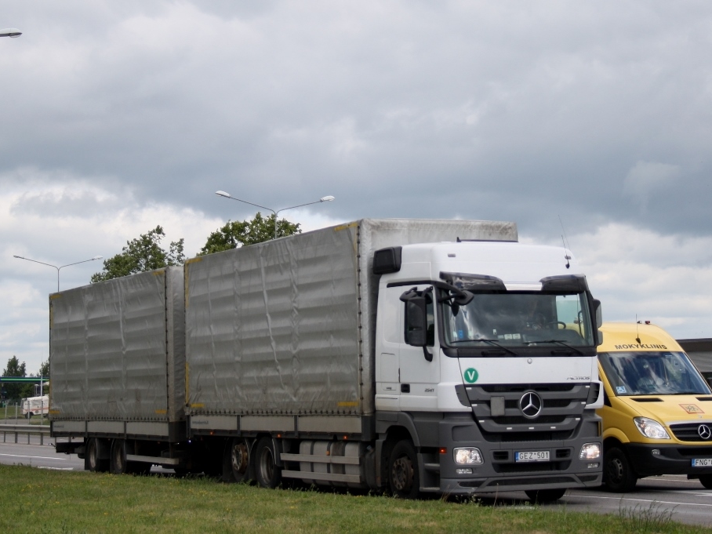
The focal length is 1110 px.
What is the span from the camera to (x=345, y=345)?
48.8 feet

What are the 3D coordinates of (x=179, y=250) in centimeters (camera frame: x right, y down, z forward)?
(-1069, -100, 6742)

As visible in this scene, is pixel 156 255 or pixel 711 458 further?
pixel 156 255

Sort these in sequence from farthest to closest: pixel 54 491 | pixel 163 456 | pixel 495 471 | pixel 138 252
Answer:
pixel 138 252, pixel 163 456, pixel 54 491, pixel 495 471

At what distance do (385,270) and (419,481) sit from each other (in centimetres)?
269

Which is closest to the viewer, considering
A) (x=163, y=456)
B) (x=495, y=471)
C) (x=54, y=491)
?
(x=495, y=471)

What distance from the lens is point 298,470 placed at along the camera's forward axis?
16.5 meters

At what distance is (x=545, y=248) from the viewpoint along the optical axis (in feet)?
46.8

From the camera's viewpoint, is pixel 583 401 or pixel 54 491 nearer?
pixel 583 401

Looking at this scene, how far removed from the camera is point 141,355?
20.9 meters

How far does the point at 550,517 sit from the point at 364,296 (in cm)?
436

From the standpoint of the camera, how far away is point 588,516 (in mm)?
11186

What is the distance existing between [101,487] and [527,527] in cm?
860

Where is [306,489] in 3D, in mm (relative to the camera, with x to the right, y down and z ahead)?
(-741, 3313, 16581)

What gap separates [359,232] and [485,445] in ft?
10.8

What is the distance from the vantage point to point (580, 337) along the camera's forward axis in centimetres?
1386

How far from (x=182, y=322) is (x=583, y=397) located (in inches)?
340

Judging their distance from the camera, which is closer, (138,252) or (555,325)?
(555,325)

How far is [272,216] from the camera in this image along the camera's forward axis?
2087 inches

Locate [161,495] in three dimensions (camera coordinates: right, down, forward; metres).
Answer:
(-2.69, 3.15, 15.38)

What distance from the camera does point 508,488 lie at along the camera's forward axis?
1341cm

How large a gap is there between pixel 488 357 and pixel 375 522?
9.48 ft

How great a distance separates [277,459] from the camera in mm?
16740
